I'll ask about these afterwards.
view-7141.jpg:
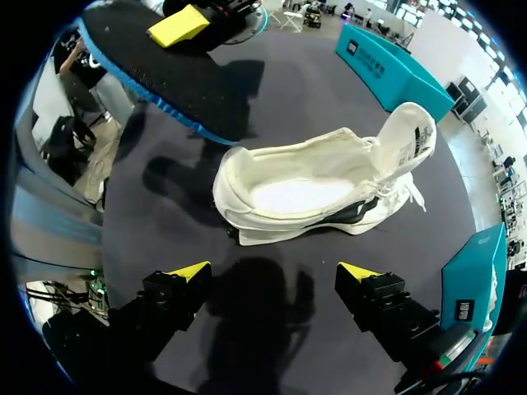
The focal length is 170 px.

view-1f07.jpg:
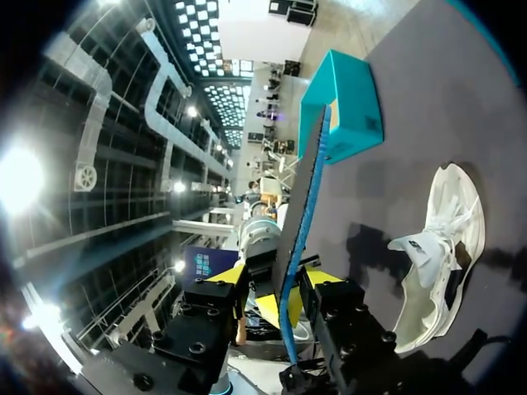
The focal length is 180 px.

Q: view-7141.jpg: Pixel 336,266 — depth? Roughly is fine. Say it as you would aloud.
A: eight inches
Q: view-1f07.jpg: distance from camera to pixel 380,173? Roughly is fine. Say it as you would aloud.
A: fifteen inches
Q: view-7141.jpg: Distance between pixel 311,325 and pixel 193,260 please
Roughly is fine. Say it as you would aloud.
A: seven inches
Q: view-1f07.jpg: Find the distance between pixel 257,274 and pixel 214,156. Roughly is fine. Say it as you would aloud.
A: three hundred seventeen inches
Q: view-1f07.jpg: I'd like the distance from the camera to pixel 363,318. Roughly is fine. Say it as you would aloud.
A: two inches
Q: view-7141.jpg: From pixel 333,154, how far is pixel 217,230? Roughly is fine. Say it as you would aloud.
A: seven inches
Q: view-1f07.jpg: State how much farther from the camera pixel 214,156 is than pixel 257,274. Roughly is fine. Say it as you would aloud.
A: two hundred ninety-four inches
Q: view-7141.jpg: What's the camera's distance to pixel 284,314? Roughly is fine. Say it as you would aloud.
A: seven inches
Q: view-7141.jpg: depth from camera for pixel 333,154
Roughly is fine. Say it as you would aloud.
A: seven inches
